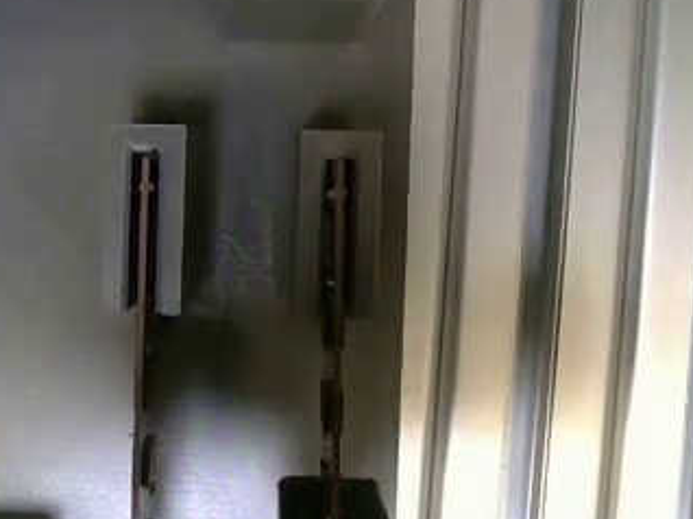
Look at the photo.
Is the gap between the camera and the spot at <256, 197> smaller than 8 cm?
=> No.
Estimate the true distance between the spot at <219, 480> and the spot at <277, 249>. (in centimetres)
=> 5.0
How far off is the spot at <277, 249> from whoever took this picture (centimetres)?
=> 17.8
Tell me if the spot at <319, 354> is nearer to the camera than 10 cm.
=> No.
